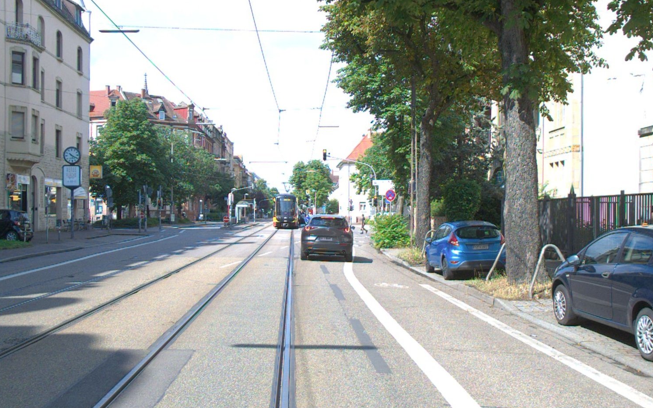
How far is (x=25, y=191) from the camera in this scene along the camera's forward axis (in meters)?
44.7

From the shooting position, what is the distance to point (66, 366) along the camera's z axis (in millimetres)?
6993

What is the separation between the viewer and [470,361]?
7691mm

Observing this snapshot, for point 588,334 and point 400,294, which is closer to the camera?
point 588,334

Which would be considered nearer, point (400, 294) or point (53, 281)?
point (400, 294)

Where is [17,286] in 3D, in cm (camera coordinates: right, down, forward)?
(-664, 169, 1505)

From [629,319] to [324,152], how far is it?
47988 millimetres

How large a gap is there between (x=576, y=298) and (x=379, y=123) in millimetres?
24738

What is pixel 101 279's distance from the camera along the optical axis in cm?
1637

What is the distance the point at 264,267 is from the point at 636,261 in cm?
1273

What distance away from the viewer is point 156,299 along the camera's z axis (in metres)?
12.7

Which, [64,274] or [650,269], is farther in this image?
[64,274]

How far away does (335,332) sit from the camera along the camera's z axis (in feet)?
30.7

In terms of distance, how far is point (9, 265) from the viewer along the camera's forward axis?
22056 mm

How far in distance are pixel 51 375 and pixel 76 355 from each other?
3.36 feet

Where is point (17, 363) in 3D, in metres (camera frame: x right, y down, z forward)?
(-3.18, 1.57, 7.21)

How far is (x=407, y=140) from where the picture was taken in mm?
34214

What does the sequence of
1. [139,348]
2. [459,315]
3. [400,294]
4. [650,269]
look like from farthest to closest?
[400,294], [459,315], [650,269], [139,348]

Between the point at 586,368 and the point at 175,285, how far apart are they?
31.7 ft

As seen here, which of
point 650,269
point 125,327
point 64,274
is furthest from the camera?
point 64,274

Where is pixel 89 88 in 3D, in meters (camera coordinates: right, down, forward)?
(-19.94, -9.26, 59.41)

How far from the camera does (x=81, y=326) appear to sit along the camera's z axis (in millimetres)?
9514

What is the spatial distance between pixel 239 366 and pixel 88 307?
18.0ft
